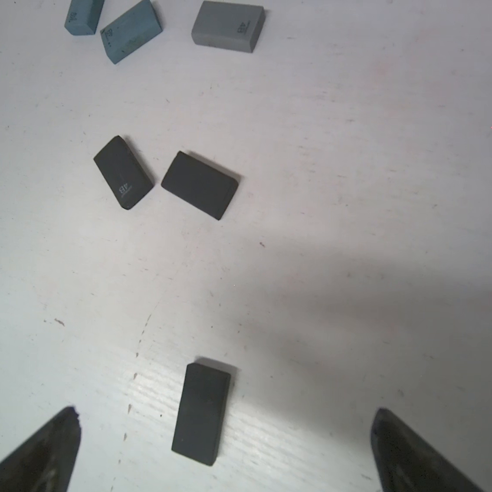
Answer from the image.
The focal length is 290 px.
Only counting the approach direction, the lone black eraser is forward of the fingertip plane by 45mm.
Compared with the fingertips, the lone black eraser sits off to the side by 11mm left.
